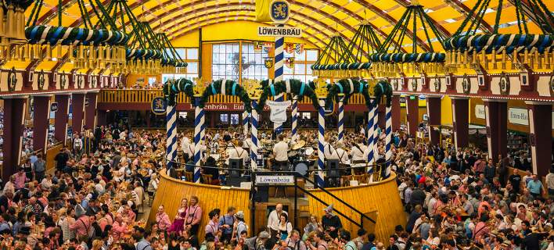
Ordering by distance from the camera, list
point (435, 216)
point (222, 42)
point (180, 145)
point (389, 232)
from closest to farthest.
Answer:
point (435, 216), point (389, 232), point (180, 145), point (222, 42)

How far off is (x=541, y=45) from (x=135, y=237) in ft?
27.5

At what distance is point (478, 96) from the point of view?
24609mm

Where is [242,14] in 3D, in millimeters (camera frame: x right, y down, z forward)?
(-2509, -8160, 42656)

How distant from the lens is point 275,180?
13.0 m

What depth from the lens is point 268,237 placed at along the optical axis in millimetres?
10648

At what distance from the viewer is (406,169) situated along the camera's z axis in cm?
2164

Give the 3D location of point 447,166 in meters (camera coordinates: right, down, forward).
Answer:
(6.70, 1.65, 22.80)

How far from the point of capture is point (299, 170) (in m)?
15.3

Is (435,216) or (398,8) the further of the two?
(398,8)

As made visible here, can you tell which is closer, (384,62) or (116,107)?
(384,62)

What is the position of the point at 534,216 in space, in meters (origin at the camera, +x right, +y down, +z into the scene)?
(5.64, 2.01, 12.67)

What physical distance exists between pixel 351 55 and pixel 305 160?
11.2 m

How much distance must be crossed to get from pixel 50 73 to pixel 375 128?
53.5 feet

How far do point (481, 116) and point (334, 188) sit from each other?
2146 cm

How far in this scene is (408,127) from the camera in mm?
35188

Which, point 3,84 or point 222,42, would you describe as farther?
point 222,42

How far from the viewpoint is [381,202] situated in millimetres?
15273

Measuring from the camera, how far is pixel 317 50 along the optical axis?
1896 inches

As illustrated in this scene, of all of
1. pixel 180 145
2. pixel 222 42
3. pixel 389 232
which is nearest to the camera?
pixel 389 232

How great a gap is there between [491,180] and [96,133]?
21.6 m

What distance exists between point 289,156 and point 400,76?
18.9 m

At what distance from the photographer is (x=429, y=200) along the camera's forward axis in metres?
14.9
